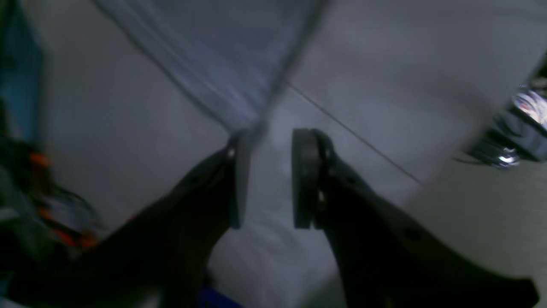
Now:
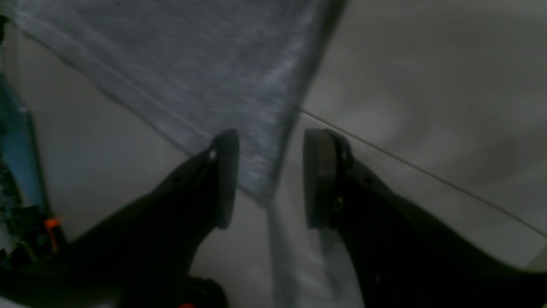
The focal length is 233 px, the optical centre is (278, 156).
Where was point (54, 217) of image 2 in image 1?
[43, 156]
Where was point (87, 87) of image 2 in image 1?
[118, 37]
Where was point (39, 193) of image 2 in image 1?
[32, 130]
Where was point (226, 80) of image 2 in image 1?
[238, 49]
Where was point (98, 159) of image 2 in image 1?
[109, 101]
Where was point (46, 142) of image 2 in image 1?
[56, 81]
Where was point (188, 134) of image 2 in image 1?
[199, 86]
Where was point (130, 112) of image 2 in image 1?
[153, 63]
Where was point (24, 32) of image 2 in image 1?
out of view
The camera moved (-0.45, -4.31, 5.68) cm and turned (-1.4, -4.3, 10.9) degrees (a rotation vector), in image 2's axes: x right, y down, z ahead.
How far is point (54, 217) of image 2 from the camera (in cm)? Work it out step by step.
In image 1: (43, 156)
Lens distortion: small
Without the rotation = (43, 156) rotated by (1.4, 4.3, -10.9) degrees = (79, 190)
Disparity in y = 190 - 217 = -27 px
Pixels from centre = 190 - 156 = 34 px
Depth = (focal length × move down - pixels from centre × move ahead) / disparity = (233 × (-4.31) - 34 × 5.68) / (-27) = (-1004.23 - 193.12) / (-27) = -1197.35 / (-27) = 44.3 cm
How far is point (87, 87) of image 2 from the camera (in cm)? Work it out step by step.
In image 1: (118, 37)
Lens distortion: small
Without the rotation = (118, 37) rotated by (1.4, 4.3, -10.9) degrees = (122, 66)
Disparity in x = 122 - 87 = 35 px
Pixels from centre = 122 - 278 = -156 px
Depth = (focal length × move right - pixels from centre × move ahead) / disparity = (233 × (-0.45) - (-156) × 5.68) / 35 = (-104.85 - (-886.08)) / 35 = 781.23 / 35 = 22.3 cm
